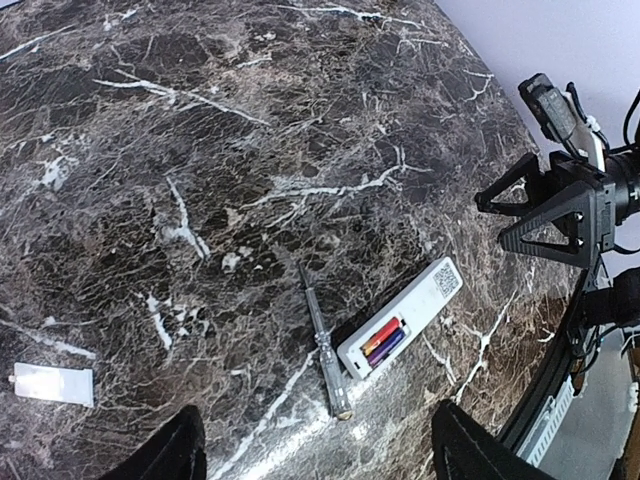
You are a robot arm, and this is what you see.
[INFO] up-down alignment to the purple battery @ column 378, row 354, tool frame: down 10.4 cm
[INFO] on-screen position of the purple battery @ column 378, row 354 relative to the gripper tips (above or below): above
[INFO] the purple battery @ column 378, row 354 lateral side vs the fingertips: right
